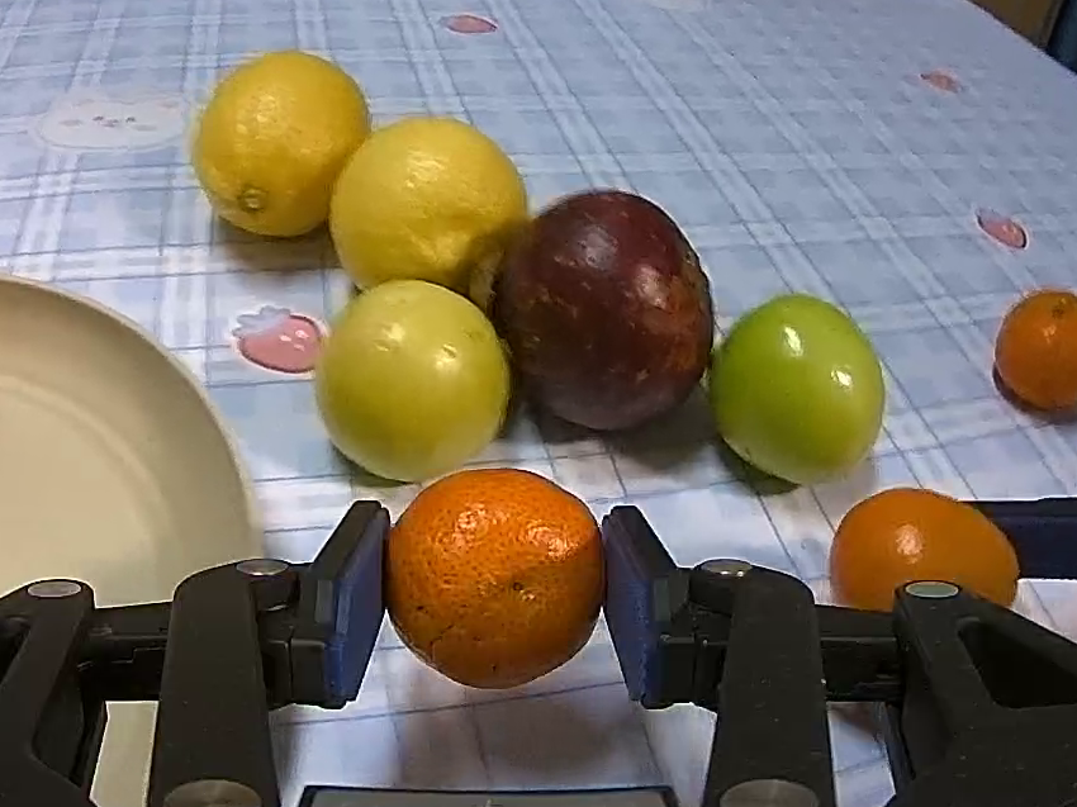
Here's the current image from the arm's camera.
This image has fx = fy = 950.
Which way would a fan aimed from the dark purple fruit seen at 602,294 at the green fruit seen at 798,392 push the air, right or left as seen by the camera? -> right
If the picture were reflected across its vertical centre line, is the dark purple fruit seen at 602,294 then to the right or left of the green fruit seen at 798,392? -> right
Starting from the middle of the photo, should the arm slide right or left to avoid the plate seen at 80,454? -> right
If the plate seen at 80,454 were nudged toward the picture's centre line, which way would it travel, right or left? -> right
